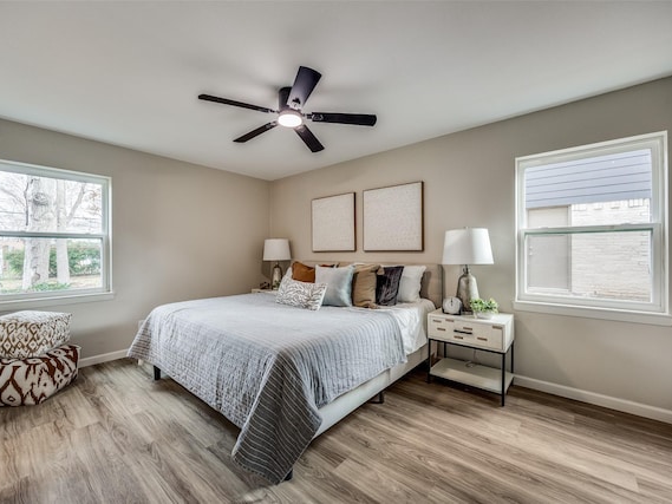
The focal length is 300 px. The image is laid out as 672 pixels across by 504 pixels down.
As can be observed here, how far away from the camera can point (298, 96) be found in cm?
194

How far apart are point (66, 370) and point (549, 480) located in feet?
11.8

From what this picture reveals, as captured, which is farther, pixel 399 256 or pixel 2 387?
pixel 399 256

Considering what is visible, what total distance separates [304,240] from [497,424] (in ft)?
10.4

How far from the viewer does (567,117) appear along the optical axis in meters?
2.57

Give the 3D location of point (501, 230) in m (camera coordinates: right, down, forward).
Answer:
(1.53, -0.20, 2.87)

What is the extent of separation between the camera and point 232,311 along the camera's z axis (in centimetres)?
260

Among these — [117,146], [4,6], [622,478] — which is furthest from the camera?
[117,146]

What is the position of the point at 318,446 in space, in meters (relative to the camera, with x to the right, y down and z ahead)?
(-0.12, 1.22, 1.86)

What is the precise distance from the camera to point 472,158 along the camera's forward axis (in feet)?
9.91

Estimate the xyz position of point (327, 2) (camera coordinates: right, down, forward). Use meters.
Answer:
(-0.05, -1.22, 1.47)

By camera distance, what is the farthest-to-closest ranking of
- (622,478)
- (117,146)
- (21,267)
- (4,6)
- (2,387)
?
(117,146)
(21,267)
(2,387)
(622,478)
(4,6)

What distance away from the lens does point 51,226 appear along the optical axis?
289 cm

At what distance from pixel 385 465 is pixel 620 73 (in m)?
2.99

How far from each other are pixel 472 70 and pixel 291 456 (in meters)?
2.62

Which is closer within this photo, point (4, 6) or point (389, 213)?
point (4, 6)

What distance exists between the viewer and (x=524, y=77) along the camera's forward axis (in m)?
2.17

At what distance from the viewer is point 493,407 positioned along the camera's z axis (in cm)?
241

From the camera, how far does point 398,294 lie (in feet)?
10.4

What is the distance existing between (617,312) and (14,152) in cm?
531

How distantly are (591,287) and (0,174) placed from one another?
5.29m

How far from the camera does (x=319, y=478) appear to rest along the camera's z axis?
5.26 ft

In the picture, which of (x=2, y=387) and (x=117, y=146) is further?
(x=117, y=146)
